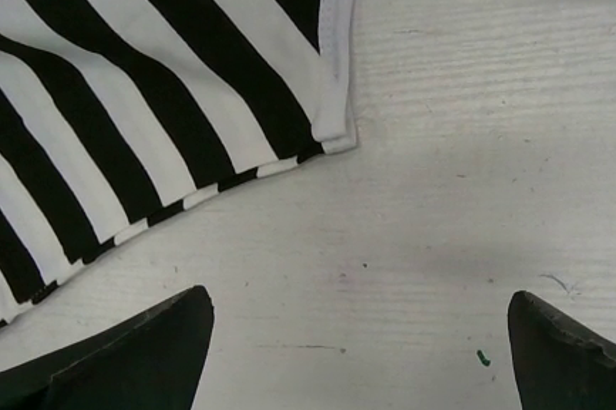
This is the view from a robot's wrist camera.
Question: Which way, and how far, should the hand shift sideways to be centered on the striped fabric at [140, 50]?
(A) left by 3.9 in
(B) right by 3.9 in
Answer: A

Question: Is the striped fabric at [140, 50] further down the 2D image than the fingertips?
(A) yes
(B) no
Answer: B

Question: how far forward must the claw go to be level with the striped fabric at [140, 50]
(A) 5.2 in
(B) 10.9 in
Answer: A

